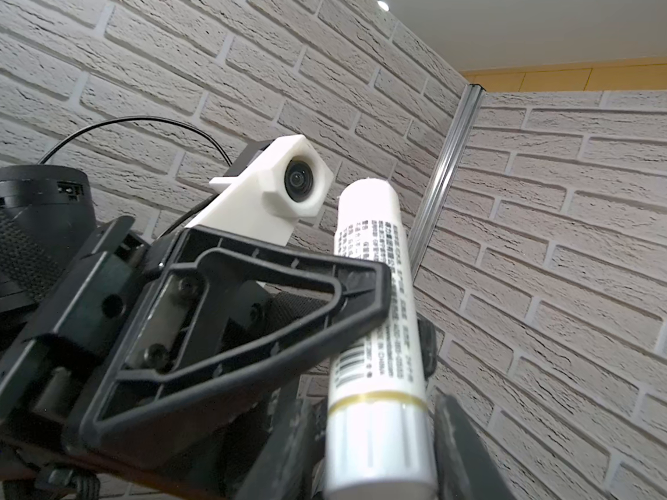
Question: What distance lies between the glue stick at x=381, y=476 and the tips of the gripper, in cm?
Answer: 1.5cm

